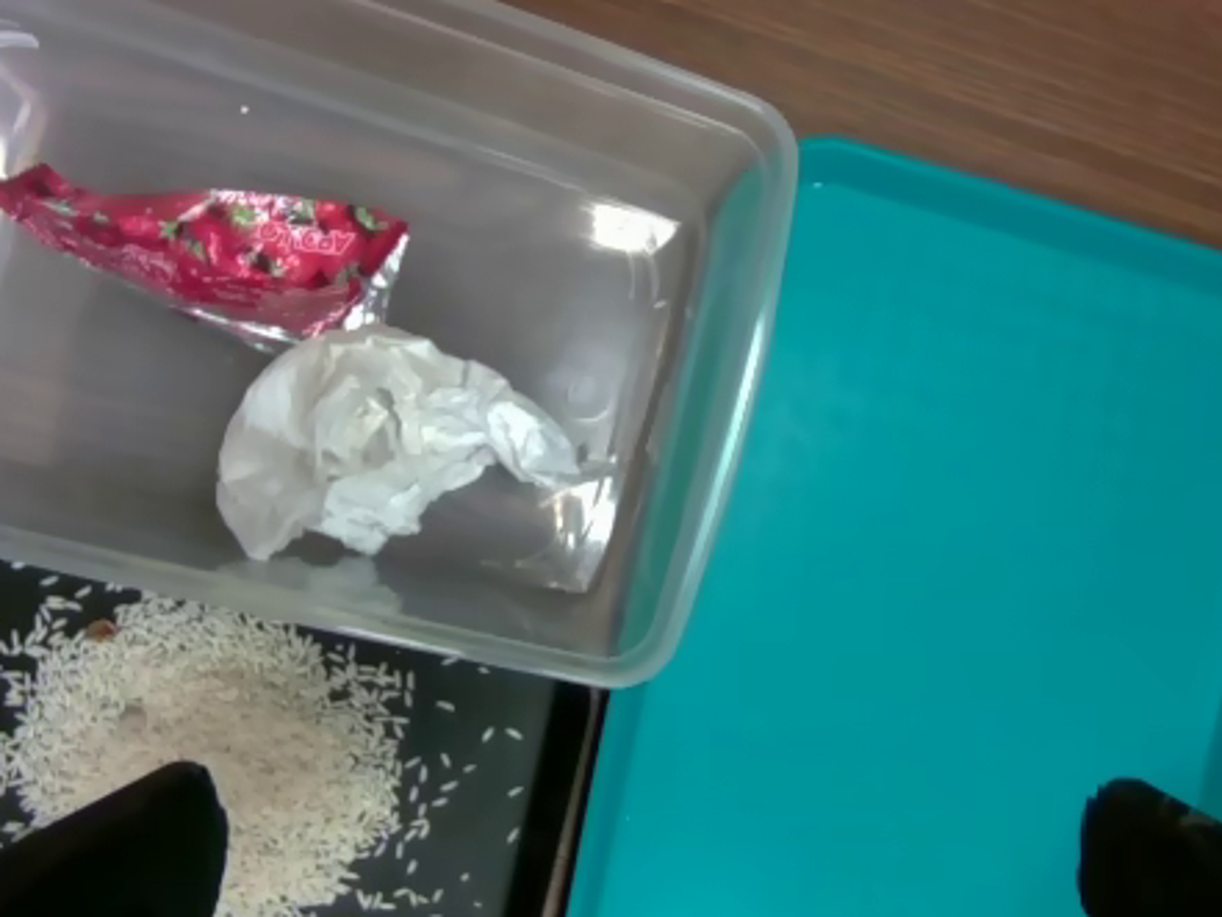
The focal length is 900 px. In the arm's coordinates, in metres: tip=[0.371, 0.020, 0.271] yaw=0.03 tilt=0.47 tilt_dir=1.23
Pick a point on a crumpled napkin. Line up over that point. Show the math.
Crumpled napkin: pixel (392, 436)
Going straight down, the gripper lands at: (532, 566)
Offset right in the image ≈ -0.052 m
Offset up in the image ≈ 0.052 m
Image right, in the arm's axes = (cos(yaw), sin(yaw)) = (cos(0.03), sin(0.03)) = (1.000, 0.030)
Image up, in the arm's axes = (-sin(yaw), cos(yaw)) = (-0.030, 1.000)
Move = offset right × image right + offset up × image up = -0.052 × (1.000, 0.030) + 0.052 × (-0.030, 1.000) = (-0.054, 0.050) m
Target = tip + move = (0.371, 0.020) + (-0.054, 0.050) = (0.317, 0.070) m
Length of the move = √((-0.054)² + 0.050²) = 0.074 m
Lined up before the move (within 0.02 m)? 0.074 ≥ 0.02, so no
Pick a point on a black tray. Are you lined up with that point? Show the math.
Black tray: pixel (458, 824)
Going straight down, the gripper lands at: (532, 566)
Offset right in the image ≈ -0.029 m
Offset up in the image ≈ -0.104 m
Image right, in the arm's axes = (cos(yaw), sin(yaw)) = (cos(0.03), sin(0.03)) = (1.000, 0.030)
Image up, in the arm's axes = (-sin(yaw), cos(yaw)) = (-0.030, 1.000)
Move = offset right × image right + offset up × image up = -0.029 × (1.000, 0.030) + (-0.104) × (-0.030, 1.000) = (-0.026, -0.105) m
Target = tip + move = (0.371, 0.020) + (-0.026, -0.105) = (0.345, -0.085) m
Length of the move = √((-0.026)² + (-0.105)²) = 0.108 m
Lined up (within 0.02 m)? 0.108 ≥ 0.02, so no
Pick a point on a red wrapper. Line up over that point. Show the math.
Red wrapper: pixel (195, 242)
Going straight down, the gripper lands at: (532, 566)
Offset right in the image ≈ -0.119 m
Offset up in the image ≈ 0.118 m
Image right, in the arm's axes = (cos(yaw), sin(yaw)) = (cos(0.03), sin(0.03)) = (1.000, 0.030)
Image up, in the arm's axes = (-sin(yaw), cos(yaw)) = (-0.030, 1.000)
Move = offset right × image right + offset up × image up = -0.119 × (1.000, 0.030) + 0.118 × (-0.030, 1.000) = (-0.123, 0.114) m
Target = tip + move = (0.371, 0.020) + (-0.123, 0.114) = (0.248, 0.134) m
Length of the move = √((-0.123)² + 0.114²) = 0.168 m
Lined up before the move (within 0.02 m)? 0.168 ≥ 0.02, so no
